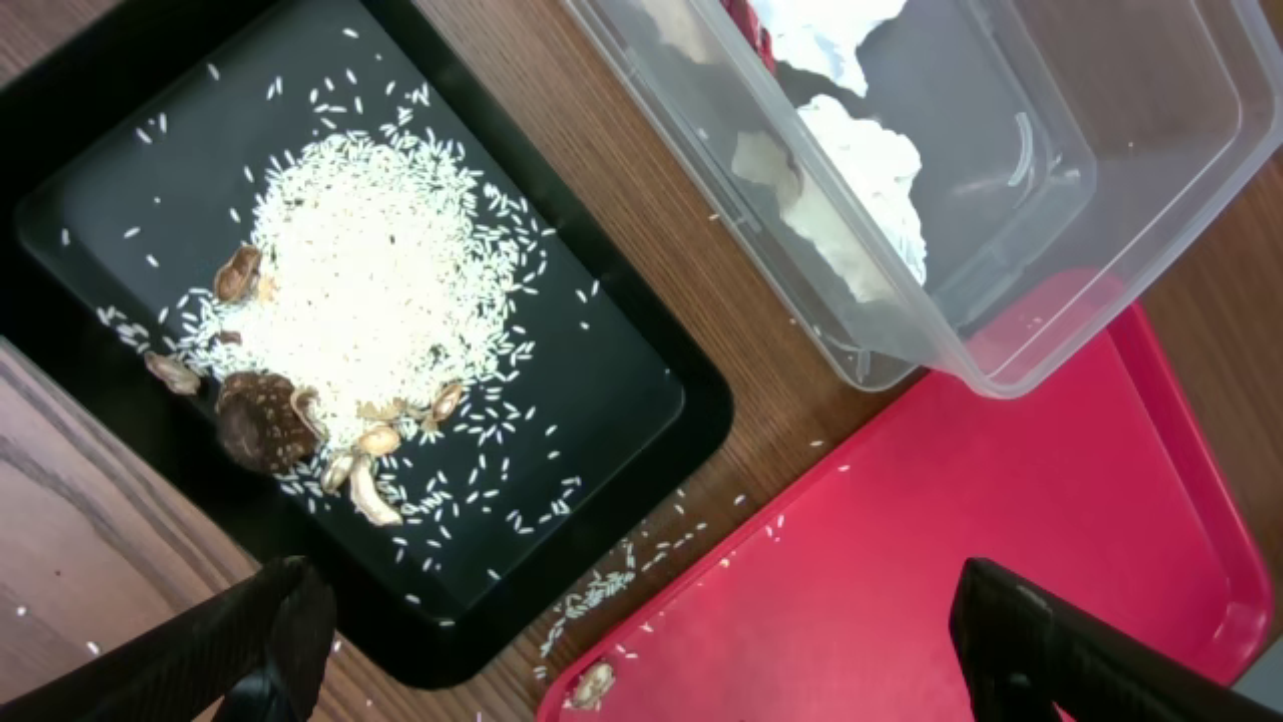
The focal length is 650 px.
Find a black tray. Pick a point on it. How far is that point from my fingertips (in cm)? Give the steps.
Where the fingertips would meet: at (635, 593), depth ≈ 9.5 cm
Black tray: at (622, 382), depth ≈ 31.5 cm
Ahead = object depth − fingertip depth = 31.5 − 9.5 = 22.0 cm
Right of the fingertips ≈ -0.9 cm
Down from the fingertips ≈ -2.4 cm
Straight-line distance = √(ahead² + right² + down²) = √(22.0² + (-0.9)² + (-2.4)²) = 22.1 cm
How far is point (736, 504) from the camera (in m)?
0.338
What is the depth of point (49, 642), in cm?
27.3
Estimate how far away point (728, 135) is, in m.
0.295
